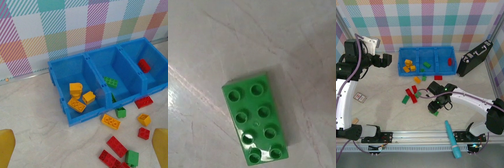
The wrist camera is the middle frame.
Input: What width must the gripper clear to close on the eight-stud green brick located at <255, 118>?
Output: 1.2 in
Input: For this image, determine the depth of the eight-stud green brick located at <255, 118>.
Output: 6.3 in
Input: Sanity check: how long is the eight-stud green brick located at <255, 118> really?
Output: 2.5 in
